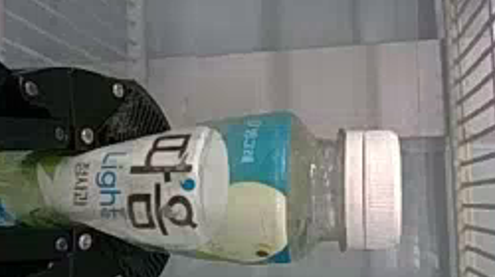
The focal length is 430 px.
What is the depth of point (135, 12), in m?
0.390
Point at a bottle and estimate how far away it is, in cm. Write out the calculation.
Position in the image: (236, 190)
Edge pixels: (174, 131), (174, 250)
Size in pixels = 250 - 131 = 119 px
Real size ≈ 3.8 cm
Distance from the camera = focal length * real size / size in pixels = 430 * 3.8 / 119 = 13.7 cm
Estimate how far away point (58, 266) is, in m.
0.128
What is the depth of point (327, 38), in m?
0.387
